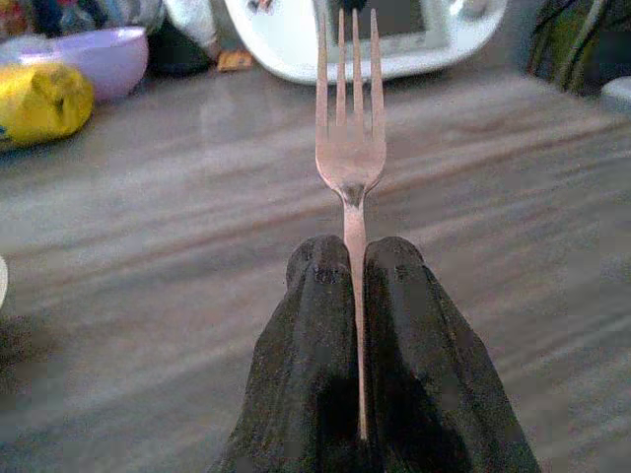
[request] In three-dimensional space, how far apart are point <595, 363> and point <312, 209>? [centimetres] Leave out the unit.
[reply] 14.9
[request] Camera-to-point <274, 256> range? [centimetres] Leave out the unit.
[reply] 20.1
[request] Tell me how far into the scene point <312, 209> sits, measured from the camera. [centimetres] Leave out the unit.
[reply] 23.3
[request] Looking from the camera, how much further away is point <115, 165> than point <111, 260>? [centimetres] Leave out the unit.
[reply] 10.4
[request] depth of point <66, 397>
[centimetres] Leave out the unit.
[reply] 14.6
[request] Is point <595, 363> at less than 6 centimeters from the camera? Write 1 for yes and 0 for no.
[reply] 0
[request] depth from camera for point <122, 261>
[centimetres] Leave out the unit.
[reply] 20.9
